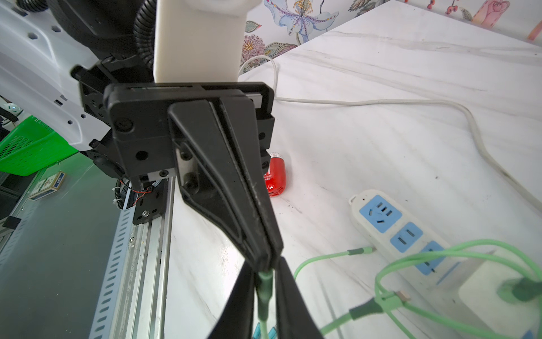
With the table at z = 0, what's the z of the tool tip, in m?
0.178
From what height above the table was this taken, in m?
0.279
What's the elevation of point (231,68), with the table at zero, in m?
0.226
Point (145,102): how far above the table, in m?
0.246
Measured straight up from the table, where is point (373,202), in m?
0.027
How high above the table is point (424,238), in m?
0.027
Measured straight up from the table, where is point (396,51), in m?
0.000
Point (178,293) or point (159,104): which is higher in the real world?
point (159,104)
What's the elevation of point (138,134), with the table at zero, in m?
0.238
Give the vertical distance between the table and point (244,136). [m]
0.219
